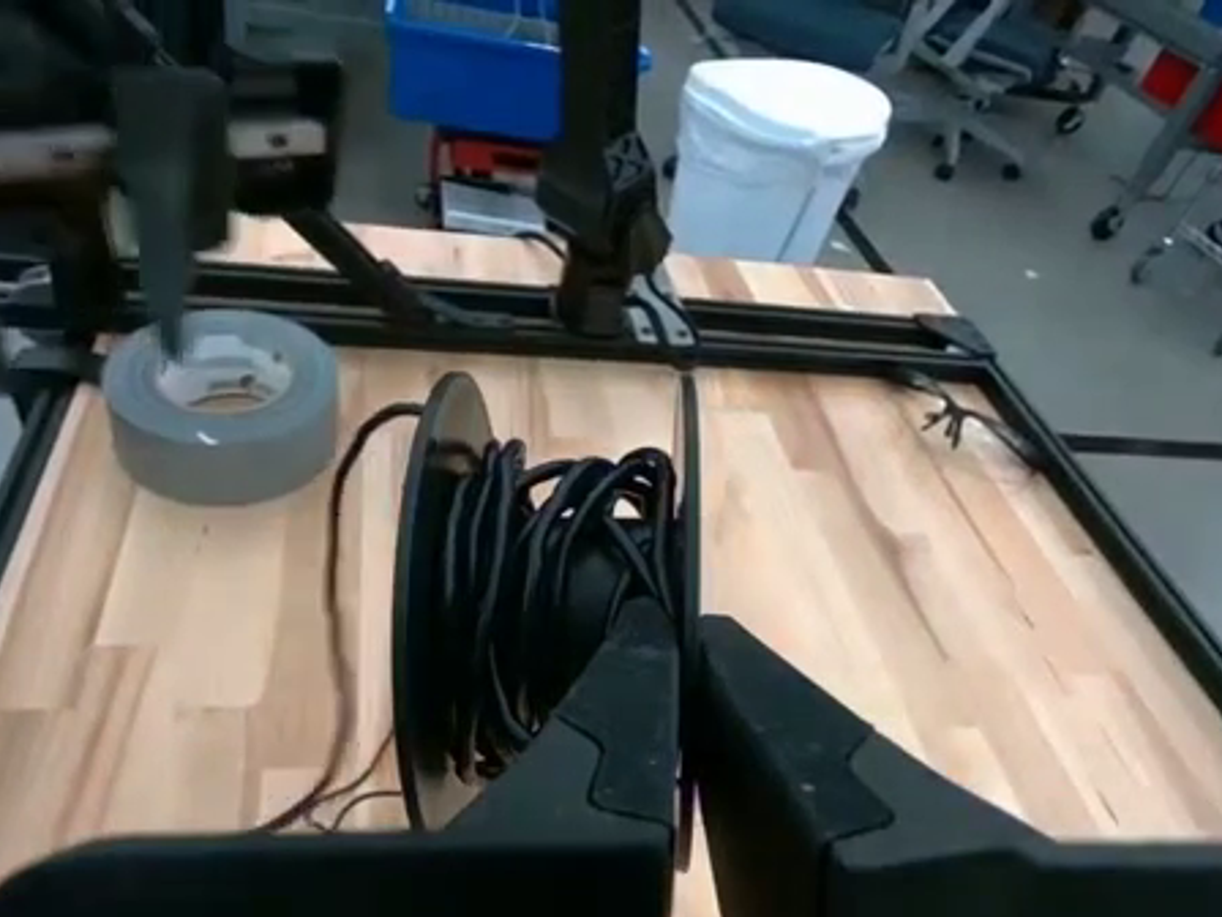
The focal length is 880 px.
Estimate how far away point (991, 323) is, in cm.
259.5
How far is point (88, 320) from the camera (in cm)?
60.4
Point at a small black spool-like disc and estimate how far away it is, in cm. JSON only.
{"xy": [424, 765], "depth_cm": 11.9}
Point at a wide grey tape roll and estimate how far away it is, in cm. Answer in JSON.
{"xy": [181, 397], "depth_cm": 54.0}
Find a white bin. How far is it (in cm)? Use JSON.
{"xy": [781, 126], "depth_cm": 168.4}
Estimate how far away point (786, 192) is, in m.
1.794
